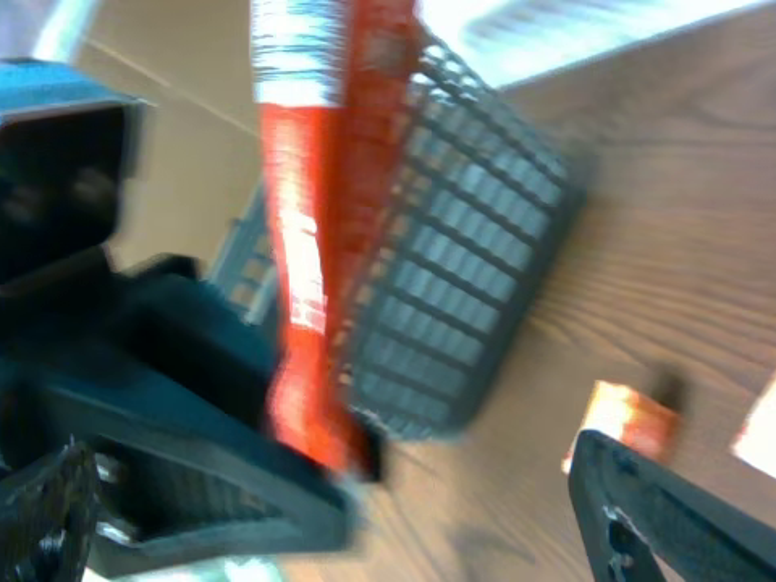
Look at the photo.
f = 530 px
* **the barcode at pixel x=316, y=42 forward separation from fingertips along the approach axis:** 2.9 cm.
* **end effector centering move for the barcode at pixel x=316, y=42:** 0.1 cm left and 7.2 cm up.
